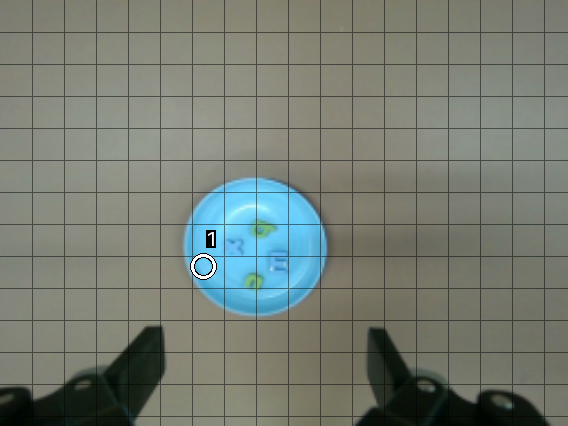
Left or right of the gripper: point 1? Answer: left
